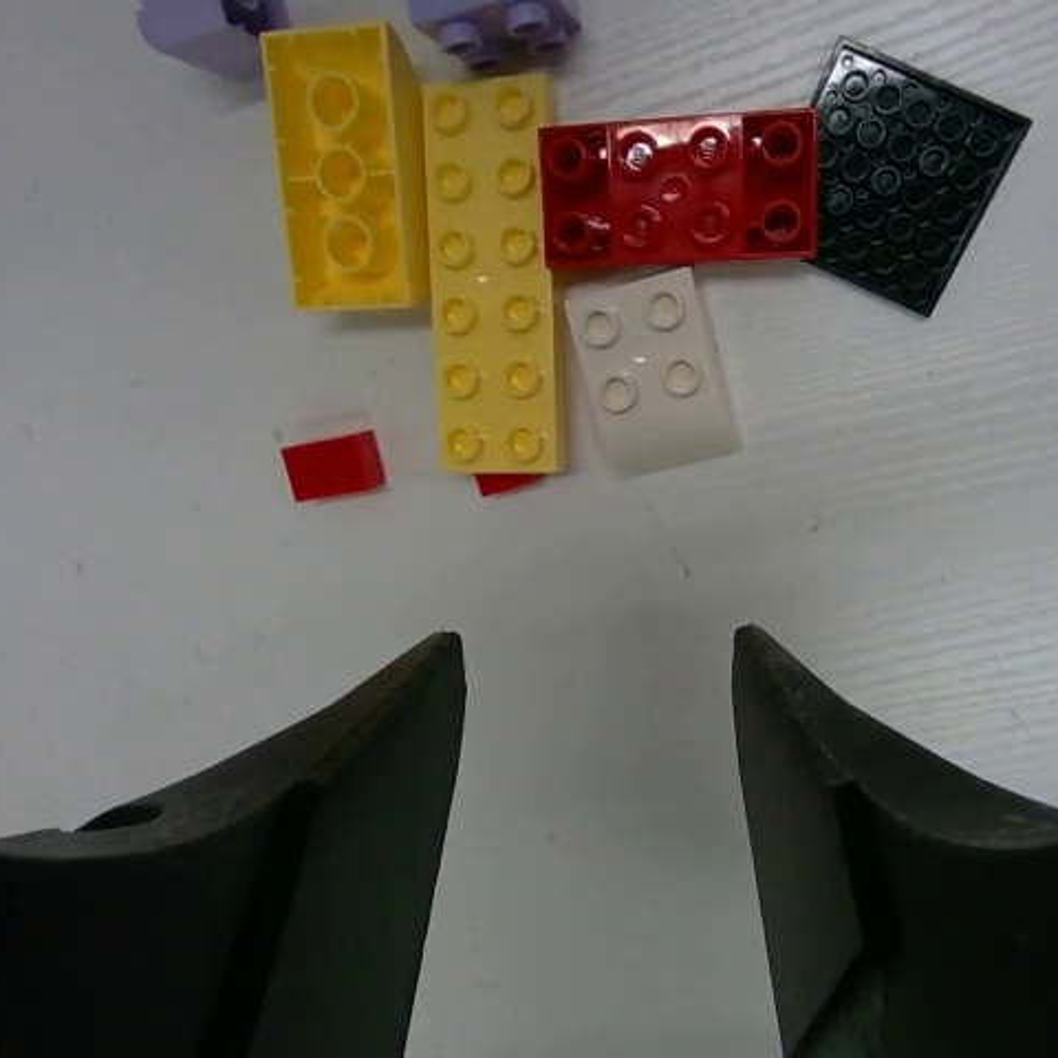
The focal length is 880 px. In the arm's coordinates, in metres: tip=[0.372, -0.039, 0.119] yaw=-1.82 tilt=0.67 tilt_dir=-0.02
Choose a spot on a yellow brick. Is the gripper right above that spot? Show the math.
Yellow brick: at (342, 82)
Going straight down, the gripper lands at: (672, 531)
Offset right in the image ≈ -0.072 m
Offset up in the image ≈ 0.111 m
Image right, in the arm's axes = (cos(yaw), sin(yaw)) = (cos(-1.82), sin(-1.82)) = (-0.247, -0.969)
Image up, in the arm's axes = (-sin(yaw), cos(yaw)) = (0.969, -0.247)
Move = offset right * image right + offset up * image up = -0.072 * (-0.247, -0.969) + 0.111 * (0.969, -0.247) = (0.125, 0.042) m
Target = tip + move = (0.372, -0.039) + (0.125, 0.042) = (0.497, 0.003) m
Length of the move = sqrt(0.125^2 + 0.042^2) = 0.132 m
Lined up (within 0.02 m)? 0.132 >= 0.02, so no
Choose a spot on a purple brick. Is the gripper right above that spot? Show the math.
Purple brick: at (474, 31)
Going straight down, the gripper lands at: (672, 531)
Offset right in the image ≈ -0.037 m
Offset up in the image ≈ 0.117 m
Image right, in the arm's axes = (cos(yaw), sin(yaw)) = (cos(-1.82), sin(-1.82)) = (-0.247, -0.969)
Image up, in the arm's axes = (-sin(yaw), cos(yaw)) = (0.969, -0.247)
Move = offset right * image right + offset up * image up = -0.037 * (-0.247, -0.969) + 0.117 * (0.969, -0.247) = (0.123, 0.007) m
Target = tip + move = (0.372, -0.039) + (0.123, 0.007) = (0.495, -0.032) m
Length of the move = sqrt(0.123^2 + 0.007^2) = 0.123 m
Lined up (within 0.02 m)? 0.123 >= 0.02, so no
